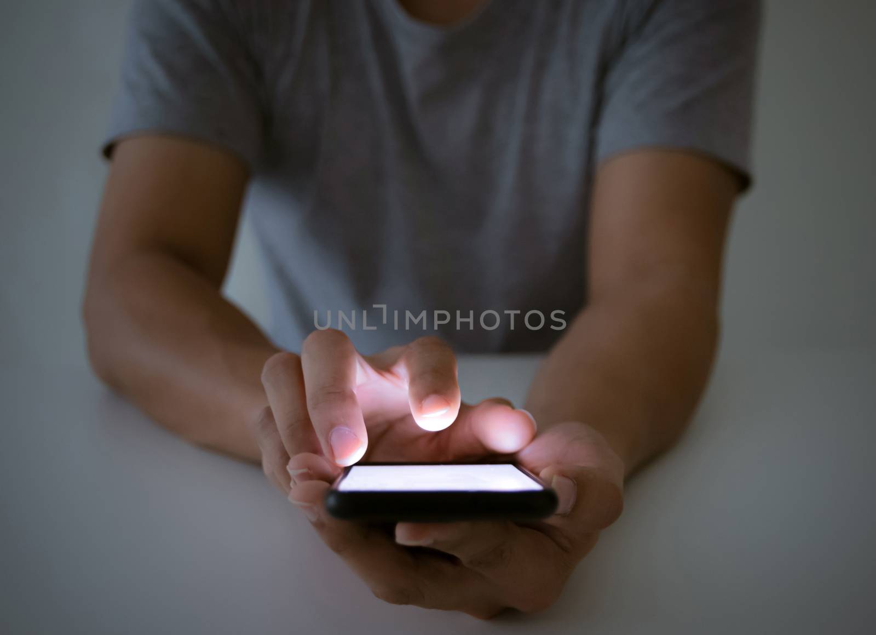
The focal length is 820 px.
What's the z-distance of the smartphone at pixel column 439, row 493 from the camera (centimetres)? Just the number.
26
